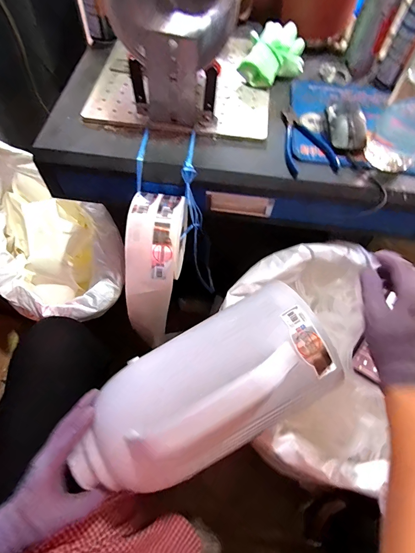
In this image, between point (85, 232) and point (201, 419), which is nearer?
point (201, 419)

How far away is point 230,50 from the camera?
2.010 ft

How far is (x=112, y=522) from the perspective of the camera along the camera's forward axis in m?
0.478

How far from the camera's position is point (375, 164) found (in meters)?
0.508

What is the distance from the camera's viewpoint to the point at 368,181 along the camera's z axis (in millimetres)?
480

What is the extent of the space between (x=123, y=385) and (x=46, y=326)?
21.9 cm

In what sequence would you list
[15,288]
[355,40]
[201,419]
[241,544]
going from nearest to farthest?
[201,419] → [355,40] → [15,288] → [241,544]

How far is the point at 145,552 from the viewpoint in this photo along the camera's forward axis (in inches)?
18.44

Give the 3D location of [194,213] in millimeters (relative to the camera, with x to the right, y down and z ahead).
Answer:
(-20, -101, 517)

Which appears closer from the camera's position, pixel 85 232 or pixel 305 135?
pixel 305 135

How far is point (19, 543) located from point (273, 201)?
53.9cm

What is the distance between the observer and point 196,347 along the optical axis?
408 mm

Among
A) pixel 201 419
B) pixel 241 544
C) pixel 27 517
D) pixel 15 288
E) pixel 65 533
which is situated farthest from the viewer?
pixel 241 544

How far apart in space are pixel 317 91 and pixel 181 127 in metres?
0.269

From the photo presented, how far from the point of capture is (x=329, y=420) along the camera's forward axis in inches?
20.51

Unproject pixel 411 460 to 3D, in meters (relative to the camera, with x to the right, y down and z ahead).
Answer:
(0.178, 0.161, 0.283)

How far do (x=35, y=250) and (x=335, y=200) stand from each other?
1.940ft

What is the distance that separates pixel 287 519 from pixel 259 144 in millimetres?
810

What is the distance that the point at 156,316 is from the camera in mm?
534

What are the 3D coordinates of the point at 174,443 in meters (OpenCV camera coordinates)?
(-0.032, 0.161, 0.312)

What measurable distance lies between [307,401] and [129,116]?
49.3 centimetres

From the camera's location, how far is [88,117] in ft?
1.679

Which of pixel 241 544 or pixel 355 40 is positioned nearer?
pixel 355 40
